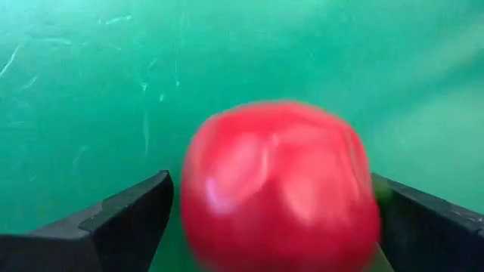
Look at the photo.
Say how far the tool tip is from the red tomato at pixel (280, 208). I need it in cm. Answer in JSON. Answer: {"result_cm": 3.5}
